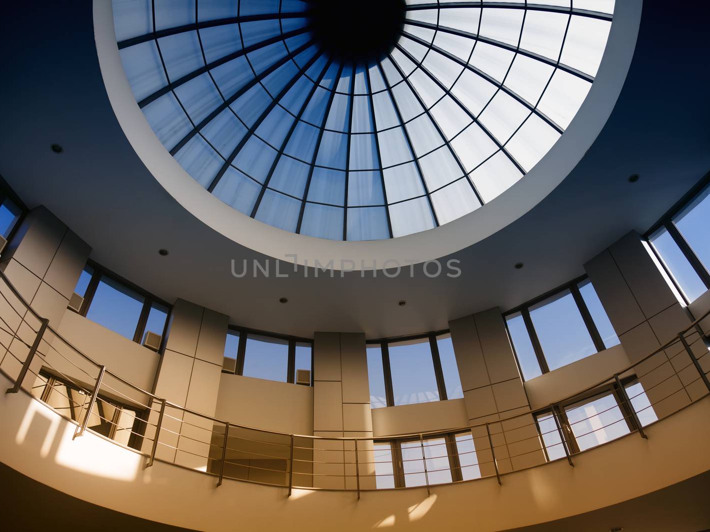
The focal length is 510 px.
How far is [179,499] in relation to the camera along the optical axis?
8750 mm

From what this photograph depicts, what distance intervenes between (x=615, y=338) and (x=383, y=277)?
21.5ft

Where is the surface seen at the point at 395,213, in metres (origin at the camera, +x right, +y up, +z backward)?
(1.24, 1.62, -15.67)

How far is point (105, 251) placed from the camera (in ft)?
45.2

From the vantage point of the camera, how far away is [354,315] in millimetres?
16456

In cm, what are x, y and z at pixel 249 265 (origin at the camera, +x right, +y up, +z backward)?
(-299, 3, -1432)

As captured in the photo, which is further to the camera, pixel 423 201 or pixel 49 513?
pixel 423 201

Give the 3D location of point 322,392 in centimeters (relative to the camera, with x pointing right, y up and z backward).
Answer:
(-103, -395, -1583)

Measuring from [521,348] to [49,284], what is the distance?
1321 centimetres

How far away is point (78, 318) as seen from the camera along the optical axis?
42.3 ft

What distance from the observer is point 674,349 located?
1212 cm

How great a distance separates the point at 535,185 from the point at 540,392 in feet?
19.2

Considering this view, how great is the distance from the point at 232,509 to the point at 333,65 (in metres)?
11.4

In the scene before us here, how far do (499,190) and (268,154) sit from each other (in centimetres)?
669

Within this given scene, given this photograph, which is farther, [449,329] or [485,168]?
[449,329]

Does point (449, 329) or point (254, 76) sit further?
point (449, 329)

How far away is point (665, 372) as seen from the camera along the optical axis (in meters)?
12.1

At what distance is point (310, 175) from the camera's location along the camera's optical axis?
50.6 ft

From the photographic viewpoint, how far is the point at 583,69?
1215 centimetres

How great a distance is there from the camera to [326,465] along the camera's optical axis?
559 inches

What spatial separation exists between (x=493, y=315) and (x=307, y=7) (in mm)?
10584

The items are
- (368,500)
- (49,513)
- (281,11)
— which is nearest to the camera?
(49,513)

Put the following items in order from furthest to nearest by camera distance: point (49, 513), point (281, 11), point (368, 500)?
point (281, 11) > point (368, 500) > point (49, 513)
